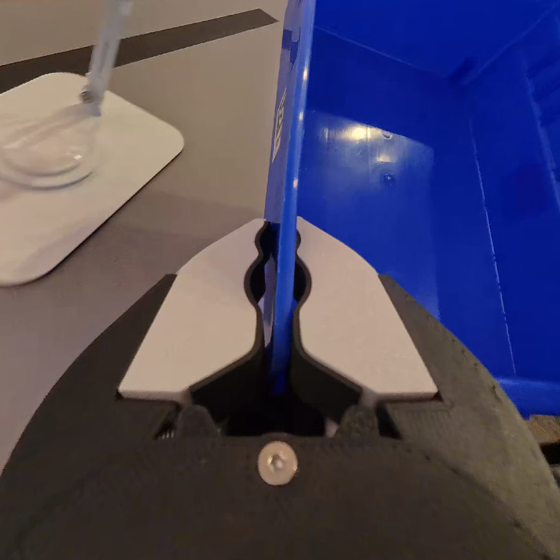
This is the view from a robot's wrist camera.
[INFO] est. distance the point at <141, 319> to the blue plastic bin at <430, 195> (inches): 9.0
[INFO] nearer to lens (the point at <198, 51> / the point at <516, 249>): point at <516, 249>
[INFO] the blue plastic bin at <430, 195> range from camera (inches): 9.3
[INFO] more remote of the point at <57, 106> and the point at <545, 258>: point at <57, 106>
